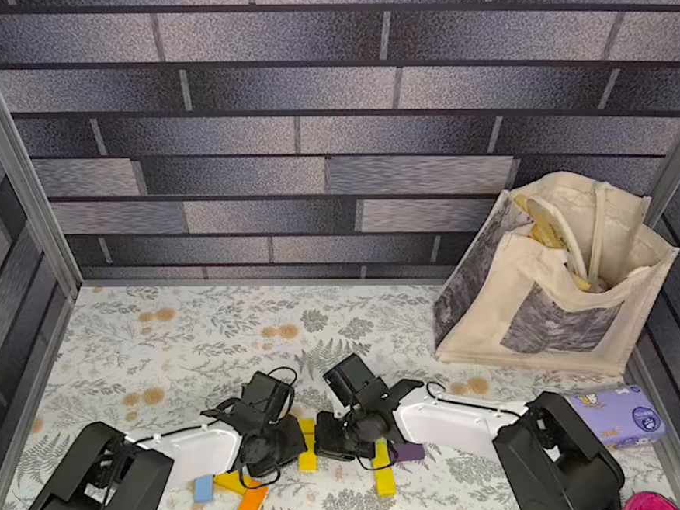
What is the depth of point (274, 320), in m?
1.176
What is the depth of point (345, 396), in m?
0.819
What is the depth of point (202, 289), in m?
1.231
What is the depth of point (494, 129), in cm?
100.9
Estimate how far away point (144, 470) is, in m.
0.503
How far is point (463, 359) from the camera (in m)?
1.097
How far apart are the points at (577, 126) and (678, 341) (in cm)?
43.7
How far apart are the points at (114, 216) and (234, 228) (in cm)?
24.1
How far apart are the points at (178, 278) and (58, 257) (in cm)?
25.0
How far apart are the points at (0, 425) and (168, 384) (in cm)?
30.2
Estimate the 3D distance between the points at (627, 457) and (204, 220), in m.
0.907
